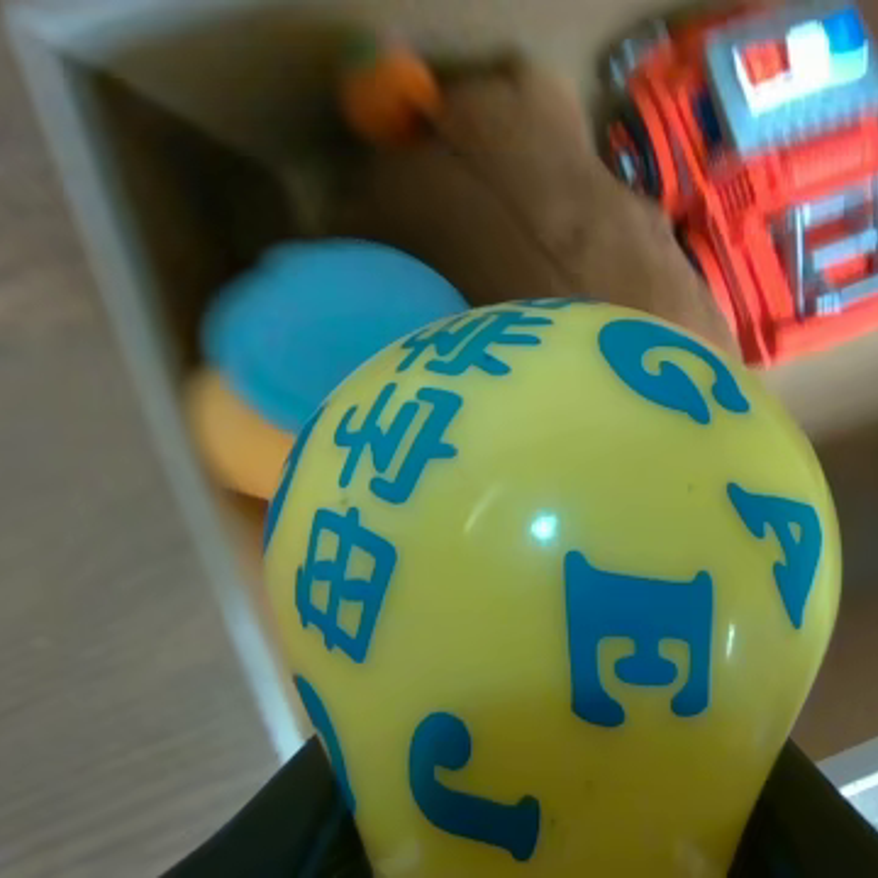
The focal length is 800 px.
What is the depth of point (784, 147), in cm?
18.0
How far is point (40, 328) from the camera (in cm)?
23.6
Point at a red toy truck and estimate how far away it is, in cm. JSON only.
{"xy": [757, 86], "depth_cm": 17.4}
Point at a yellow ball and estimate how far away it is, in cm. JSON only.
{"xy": [557, 540], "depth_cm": 5.9}
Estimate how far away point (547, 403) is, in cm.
6.2
